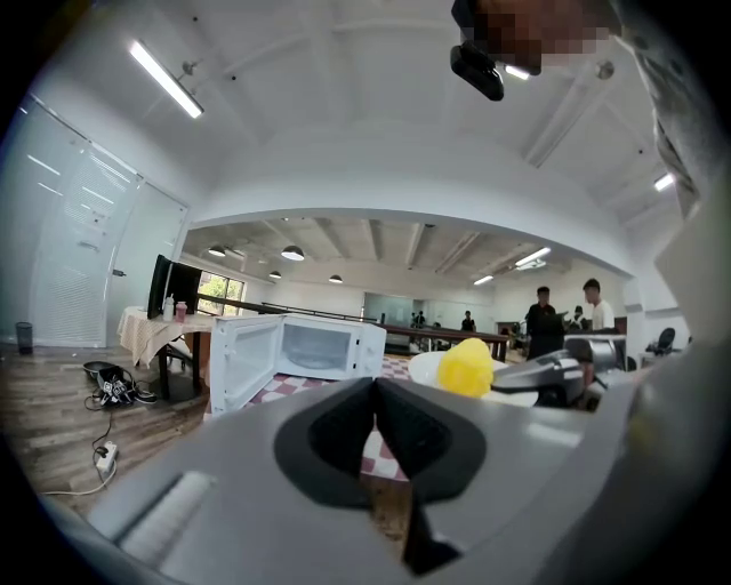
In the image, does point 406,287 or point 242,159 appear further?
point 406,287

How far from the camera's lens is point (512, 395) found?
13.1 cm

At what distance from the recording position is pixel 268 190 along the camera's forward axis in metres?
1.837

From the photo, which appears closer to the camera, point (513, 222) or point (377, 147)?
point (513, 222)

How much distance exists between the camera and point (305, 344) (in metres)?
0.877

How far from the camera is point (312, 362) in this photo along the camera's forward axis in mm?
749

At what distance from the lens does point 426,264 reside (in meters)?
4.729

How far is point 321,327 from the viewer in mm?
677

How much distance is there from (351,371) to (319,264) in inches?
180.37

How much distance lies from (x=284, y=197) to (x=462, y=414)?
2351mm

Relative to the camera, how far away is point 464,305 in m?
4.558

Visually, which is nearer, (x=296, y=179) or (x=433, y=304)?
(x=296, y=179)

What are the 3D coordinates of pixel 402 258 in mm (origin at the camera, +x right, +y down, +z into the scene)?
(969, -953, 4740)

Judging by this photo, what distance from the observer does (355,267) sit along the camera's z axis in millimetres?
4873

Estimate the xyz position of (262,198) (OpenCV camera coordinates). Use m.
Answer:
(-1.356, -1.211, 1.844)

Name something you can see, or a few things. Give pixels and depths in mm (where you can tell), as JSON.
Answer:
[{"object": "microwave", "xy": [302, 349], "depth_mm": 881}, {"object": "hall", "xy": [541, 320]}]

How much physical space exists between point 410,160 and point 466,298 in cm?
411.9

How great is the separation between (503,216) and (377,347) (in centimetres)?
191.5
